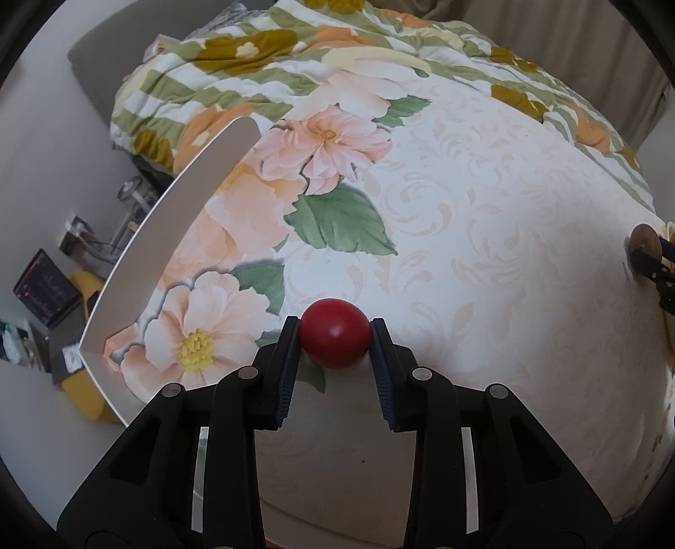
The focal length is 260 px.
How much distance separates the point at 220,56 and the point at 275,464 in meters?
0.909

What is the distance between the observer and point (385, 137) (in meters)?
0.185

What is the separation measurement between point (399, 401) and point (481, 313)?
91mm

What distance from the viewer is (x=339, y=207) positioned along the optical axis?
0.161 m

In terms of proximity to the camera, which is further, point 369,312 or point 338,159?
point 338,159

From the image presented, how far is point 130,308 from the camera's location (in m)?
0.126

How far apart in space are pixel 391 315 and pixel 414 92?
21.8 cm

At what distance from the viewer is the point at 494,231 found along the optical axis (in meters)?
0.149

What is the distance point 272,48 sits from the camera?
601 mm

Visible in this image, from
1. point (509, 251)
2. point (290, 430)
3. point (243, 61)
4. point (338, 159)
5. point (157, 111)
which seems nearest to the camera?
point (290, 430)

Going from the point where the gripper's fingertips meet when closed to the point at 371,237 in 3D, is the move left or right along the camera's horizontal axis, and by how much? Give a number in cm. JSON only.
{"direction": "right", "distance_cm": 2.1}

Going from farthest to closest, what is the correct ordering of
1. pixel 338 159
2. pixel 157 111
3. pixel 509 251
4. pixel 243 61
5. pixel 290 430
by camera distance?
pixel 243 61
pixel 157 111
pixel 338 159
pixel 509 251
pixel 290 430

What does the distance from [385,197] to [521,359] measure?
13.4 cm

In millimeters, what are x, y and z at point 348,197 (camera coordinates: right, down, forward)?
(8, -39, 163)

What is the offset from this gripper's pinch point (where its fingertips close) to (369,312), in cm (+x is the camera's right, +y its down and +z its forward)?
(1.8, -0.6, 0.4)

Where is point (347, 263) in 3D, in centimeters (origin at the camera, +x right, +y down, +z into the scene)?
(0.6, 0.3, 14.6)

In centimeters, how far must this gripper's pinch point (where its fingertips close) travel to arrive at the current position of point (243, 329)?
5.1

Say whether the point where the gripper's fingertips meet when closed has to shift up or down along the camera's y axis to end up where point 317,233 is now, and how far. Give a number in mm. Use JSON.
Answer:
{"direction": "up", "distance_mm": 50}

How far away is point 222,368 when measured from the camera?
125 mm

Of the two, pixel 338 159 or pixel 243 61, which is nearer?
pixel 338 159

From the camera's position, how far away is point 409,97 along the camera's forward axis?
0.685ft

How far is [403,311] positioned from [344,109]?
0.577 feet

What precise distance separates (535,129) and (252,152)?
0.287 metres

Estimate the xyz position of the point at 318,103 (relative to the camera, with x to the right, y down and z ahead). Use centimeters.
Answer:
(-1.6, -14.0, 20.5)

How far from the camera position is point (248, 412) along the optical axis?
0.062 metres

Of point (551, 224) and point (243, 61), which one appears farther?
point (243, 61)

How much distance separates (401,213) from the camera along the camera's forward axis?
15.7 centimetres
